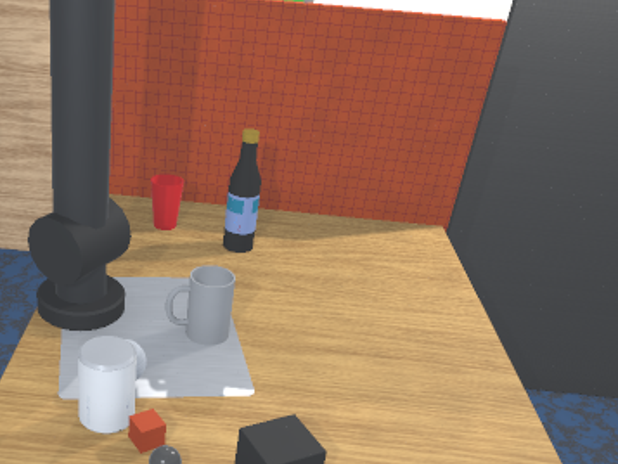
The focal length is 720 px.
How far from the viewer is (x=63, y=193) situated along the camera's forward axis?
101.2 cm

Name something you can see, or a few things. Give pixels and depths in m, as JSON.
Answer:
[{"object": "cup", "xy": [167, 199], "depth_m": 1.411}, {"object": "box", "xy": [279, 459], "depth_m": 0.807}, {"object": "block", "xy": [146, 430], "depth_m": 0.852}]

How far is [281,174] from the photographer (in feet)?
5.187

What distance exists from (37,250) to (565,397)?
7.057 ft

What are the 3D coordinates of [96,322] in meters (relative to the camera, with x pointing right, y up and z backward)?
(-0.331, -0.139, -1.081)

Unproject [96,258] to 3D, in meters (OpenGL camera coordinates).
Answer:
(-0.318, -0.037, -1.048)

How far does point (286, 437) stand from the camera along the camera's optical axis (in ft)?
2.770

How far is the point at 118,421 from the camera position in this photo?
87.7 centimetres

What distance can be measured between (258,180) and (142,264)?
0.265 meters

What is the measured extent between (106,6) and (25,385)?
0.515 m

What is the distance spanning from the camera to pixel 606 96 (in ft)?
7.322

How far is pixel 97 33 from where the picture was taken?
3.045 ft

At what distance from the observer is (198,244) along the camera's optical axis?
1409mm

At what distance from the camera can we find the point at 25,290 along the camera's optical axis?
2.739m

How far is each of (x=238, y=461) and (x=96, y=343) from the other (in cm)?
23.3
